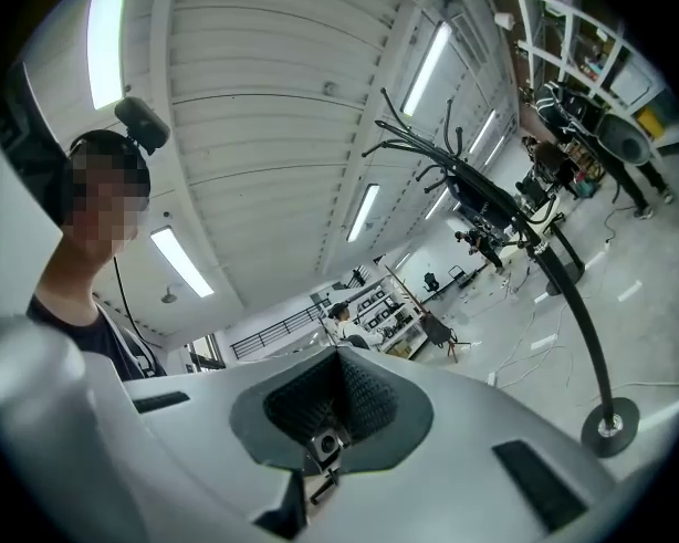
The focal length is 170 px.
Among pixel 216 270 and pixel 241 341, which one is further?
pixel 241 341

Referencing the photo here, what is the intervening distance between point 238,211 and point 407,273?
20.738 feet

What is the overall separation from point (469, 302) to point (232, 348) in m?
8.783

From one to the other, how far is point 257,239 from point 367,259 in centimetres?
325.2

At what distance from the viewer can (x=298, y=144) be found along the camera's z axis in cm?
144.6

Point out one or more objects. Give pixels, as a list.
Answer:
- small metal fitting (325, 444)

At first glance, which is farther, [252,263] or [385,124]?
[252,263]

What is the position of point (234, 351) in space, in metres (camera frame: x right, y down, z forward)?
(-4.584, 3.522, 6.263)

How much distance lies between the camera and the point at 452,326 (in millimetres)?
2975

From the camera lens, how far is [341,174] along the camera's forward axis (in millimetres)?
2095

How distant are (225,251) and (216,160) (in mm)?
1193

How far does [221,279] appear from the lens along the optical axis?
2.076m

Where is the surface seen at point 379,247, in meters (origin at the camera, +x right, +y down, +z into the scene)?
(1.259, -0.760, 5.107)

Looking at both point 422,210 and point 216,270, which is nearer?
point 216,270

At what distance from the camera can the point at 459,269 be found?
5.172 metres

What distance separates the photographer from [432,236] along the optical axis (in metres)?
5.617

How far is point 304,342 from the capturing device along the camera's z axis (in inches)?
259.37

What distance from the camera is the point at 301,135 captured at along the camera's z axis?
4.541 ft
